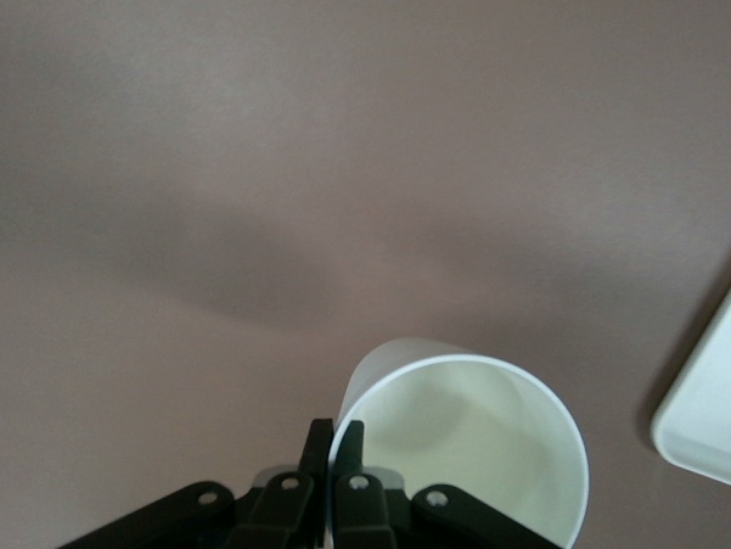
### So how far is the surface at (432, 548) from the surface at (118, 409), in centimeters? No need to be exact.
34 centimeters.

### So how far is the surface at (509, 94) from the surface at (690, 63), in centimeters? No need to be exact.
12 centimeters.

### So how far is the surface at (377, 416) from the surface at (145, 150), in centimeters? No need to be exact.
24 centimeters.

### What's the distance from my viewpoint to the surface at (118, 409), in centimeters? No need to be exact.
37 centimeters.

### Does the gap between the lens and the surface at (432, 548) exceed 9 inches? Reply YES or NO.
NO.

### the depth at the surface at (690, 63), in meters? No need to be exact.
0.30 meters.

